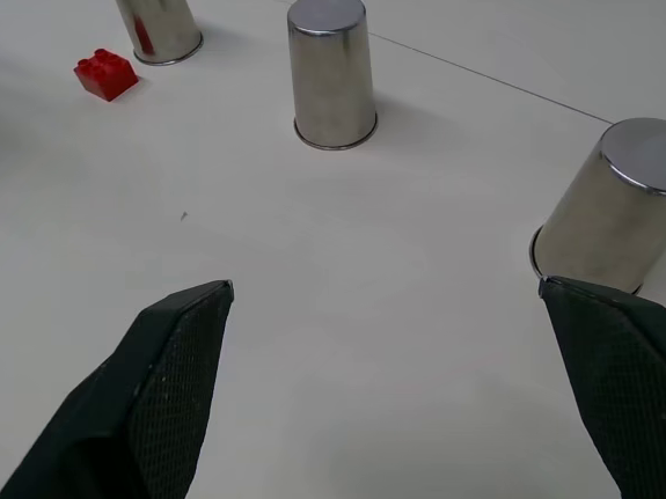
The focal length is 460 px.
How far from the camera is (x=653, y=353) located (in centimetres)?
6.6

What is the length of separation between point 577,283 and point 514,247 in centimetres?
16.6

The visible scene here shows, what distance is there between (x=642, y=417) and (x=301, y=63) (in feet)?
0.81

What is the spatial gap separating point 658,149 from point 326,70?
0.557ft

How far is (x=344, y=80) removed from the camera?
0.27 metres

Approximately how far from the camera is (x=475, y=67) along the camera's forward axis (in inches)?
13.22

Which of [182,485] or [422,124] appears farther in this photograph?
[422,124]

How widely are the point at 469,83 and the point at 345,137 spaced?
10.6cm

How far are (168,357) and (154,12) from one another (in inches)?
13.80

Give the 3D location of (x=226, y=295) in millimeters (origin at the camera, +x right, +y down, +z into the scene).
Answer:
(-23, 10, 100)

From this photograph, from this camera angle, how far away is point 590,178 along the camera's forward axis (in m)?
0.20

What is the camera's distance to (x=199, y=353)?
8.1 centimetres

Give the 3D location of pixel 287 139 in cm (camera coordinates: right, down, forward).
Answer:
(-3.0, -7.4, 31.0)

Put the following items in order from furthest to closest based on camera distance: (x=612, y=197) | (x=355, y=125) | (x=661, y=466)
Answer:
(x=355, y=125)
(x=612, y=197)
(x=661, y=466)

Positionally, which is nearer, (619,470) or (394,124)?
(619,470)

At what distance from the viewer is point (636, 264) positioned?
20.8cm

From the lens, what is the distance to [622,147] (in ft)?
0.61

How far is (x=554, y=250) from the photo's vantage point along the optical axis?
22.6 cm

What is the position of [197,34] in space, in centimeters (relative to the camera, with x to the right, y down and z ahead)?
(-11.1, -17.7, 37.5)

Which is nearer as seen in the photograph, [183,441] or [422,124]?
[183,441]

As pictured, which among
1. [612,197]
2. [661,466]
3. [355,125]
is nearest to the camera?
[661,466]

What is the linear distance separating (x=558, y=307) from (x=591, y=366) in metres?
0.02

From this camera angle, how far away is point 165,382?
0.07 meters
